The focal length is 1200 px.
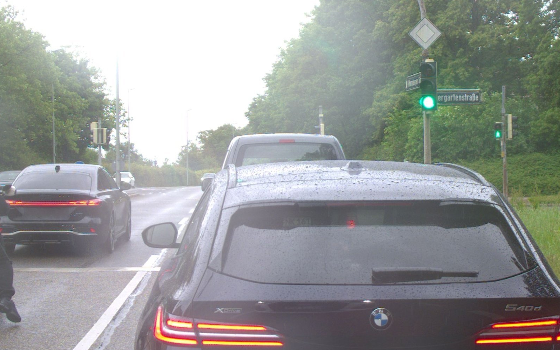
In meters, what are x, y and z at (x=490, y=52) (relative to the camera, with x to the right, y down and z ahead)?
(10.30, -5.97, 58.87)

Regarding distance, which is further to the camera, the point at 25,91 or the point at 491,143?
the point at 25,91

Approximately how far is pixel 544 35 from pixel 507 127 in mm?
12322

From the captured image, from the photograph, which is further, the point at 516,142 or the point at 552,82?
the point at 552,82

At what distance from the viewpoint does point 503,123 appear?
163 ft

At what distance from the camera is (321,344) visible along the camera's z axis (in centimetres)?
428

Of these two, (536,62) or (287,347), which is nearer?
(287,347)

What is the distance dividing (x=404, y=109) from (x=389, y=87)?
17.4 feet

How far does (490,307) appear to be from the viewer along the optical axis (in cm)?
425

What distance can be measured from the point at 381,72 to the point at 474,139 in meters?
15.5

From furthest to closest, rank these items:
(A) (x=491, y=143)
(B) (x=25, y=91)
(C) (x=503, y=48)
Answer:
1. (B) (x=25, y=91)
2. (C) (x=503, y=48)
3. (A) (x=491, y=143)

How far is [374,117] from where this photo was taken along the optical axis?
66139 mm

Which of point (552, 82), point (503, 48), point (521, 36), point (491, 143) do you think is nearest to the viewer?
point (491, 143)

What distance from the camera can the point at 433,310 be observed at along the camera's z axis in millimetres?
4248

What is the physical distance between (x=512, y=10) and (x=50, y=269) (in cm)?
4899

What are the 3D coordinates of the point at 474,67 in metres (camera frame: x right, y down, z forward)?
(9.30, -5.09, 57.45)

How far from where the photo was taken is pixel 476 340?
4.37 m

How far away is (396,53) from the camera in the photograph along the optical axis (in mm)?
63698

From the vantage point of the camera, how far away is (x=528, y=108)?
50702 millimetres

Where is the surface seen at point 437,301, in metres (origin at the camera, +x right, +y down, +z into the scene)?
(0.56, 0.45, 4.31)

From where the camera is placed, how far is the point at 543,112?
50.8m

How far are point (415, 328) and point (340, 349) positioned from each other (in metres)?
0.27

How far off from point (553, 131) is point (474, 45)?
1375 centimetres
